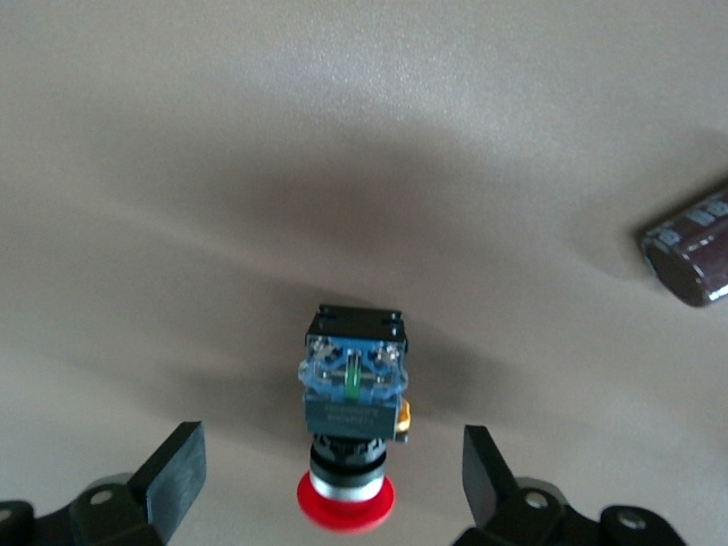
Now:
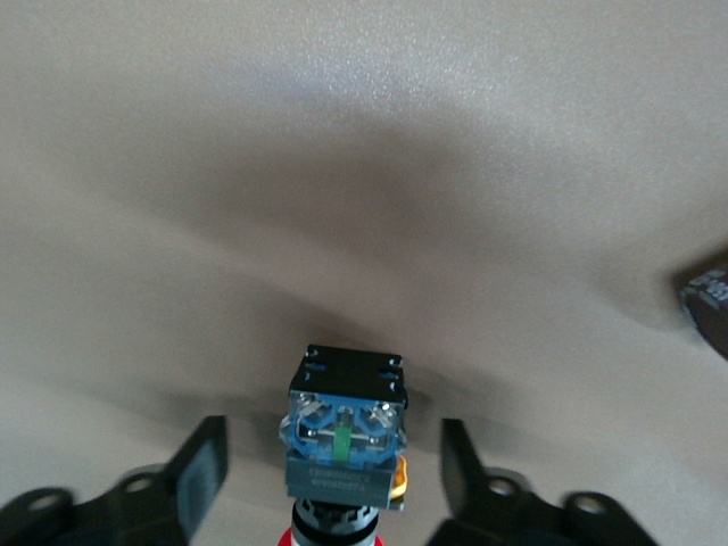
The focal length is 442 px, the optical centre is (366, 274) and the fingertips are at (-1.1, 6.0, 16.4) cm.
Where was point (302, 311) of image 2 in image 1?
[307, 292]
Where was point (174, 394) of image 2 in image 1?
[181, 370]
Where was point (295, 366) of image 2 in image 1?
[303, 330]
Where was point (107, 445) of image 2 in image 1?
[118, 417]
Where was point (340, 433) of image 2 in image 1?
[350, 374]
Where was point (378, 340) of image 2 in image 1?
[380, 305]
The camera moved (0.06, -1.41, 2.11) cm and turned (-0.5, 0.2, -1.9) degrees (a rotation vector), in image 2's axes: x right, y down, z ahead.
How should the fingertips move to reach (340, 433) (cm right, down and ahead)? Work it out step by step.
In image 1: (350, 374)
Lens distortion: small
Corrected for the turn = (350, 374) rotated by (0.5, -0.2, 1.9) degrees = (345, 369)
Shift in y = 369 - 433 = -64 px
Pixels from centre = 369 - 274 = 95 px
Depth = (focal length * move down - pixels from centre * move ahead) / shift = (442 * (-1.41) - 95 * 2.11) / (-64) = (-623.22 - 200.45) / (-64) = -823.67 / (-64) = 12.9 cm
Right of the camera = (x - centre x) * depth / focal length = (340 - 366) * 12.9 / 442 = -0.8 cm
Down from the camera = (y - centre y) * depth / focal length = (433 - 274) * 12.9 / 442 = 4.6 cm
From the fingertips = (right, down, depth) - fingertips = (-0.8, 4.6, 12.9) - (-1.1, 6.0, 16.4) = (0.3, -1.4, -3.5) cm
Is that point where the fingertips would close? maybe
